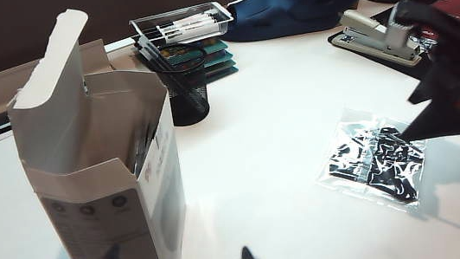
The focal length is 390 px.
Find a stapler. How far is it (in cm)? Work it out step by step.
Position in the image: (365, 36)
Opposite edges: (340, 23), (418, 44)
Size in pixels = √((418 - 340)² + (44 - 23)²) = 81 px
True size ≈ 14.0 cm
Distance from the camera = focal length · true size / size in pixels = 390 · 14.0 / 81 = 67.4 cm
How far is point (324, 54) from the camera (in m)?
0.754
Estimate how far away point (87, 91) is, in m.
0.379
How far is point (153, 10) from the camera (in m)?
0.821
